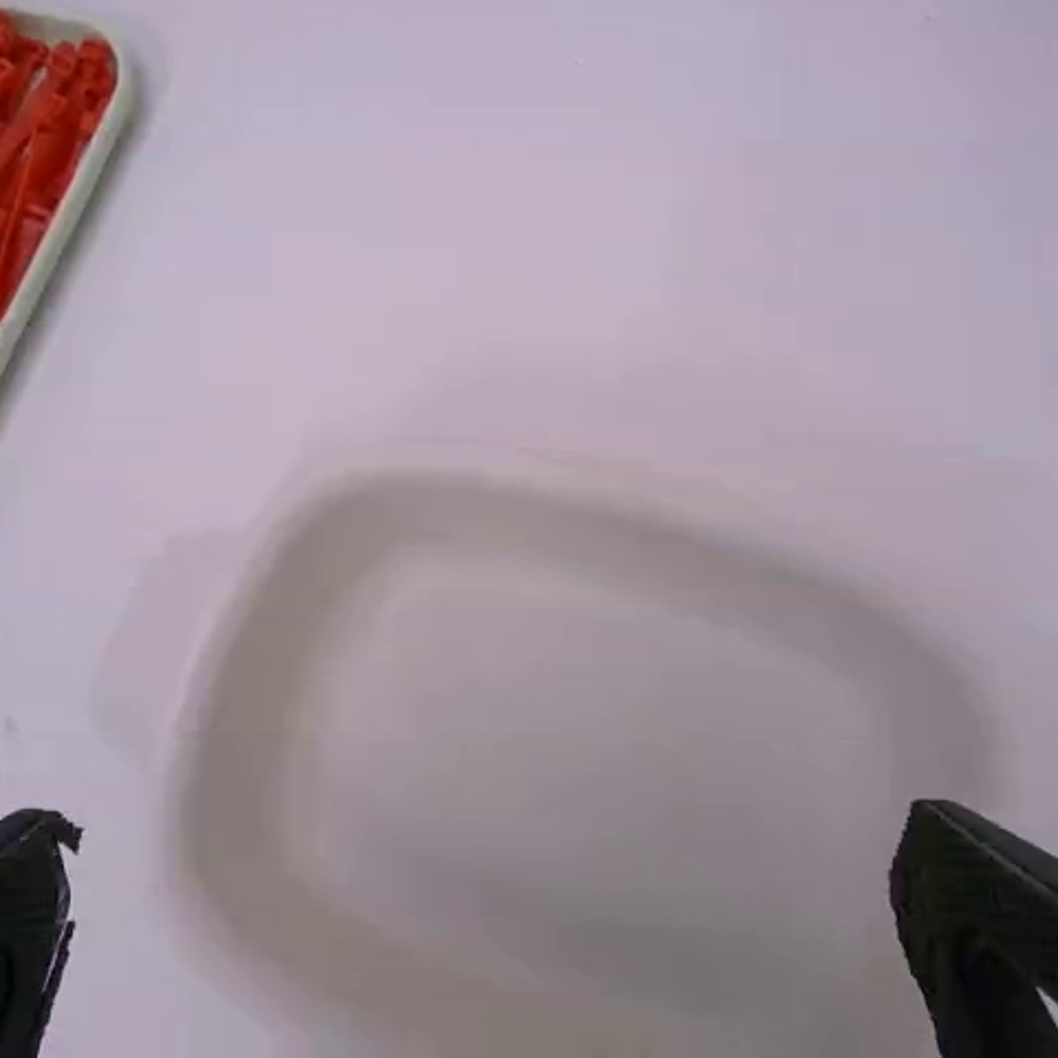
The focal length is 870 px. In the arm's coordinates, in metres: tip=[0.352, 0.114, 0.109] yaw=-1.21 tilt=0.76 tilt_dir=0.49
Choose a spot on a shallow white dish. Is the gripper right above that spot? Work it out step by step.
Shallow white dish: at (587, 728)
Spot straight below the gripper: (556, 825)
Offset right in the picture ≈ 0.009 m
Offset up in the picture ≈ 0.026 m
Picture right, in the arm's axes = (cos(yaw), sin(yaw)) = (cos(-1.21), sin(-1.21)) = (0.353, -0.936)
Picture up, in the arm's axes = (-sin(yaw), cos(yaw)) = (0.936, 0.353)
Move = offset right × picture right + offset up × picture up = 0.009 × (0.353, -0.936) + 0.026 × (0.936, 0.353) = (0.028, 0.001) m
Goal = tip + move = (0.352, 0.114) + (0.028, 0.001) = (0.380, 0.115) m
Length of the move = √(0.028² + 0.001²) = 0.028 m
Lined up (within 0.02 m)? 0.028 ≥ 0.02, so no
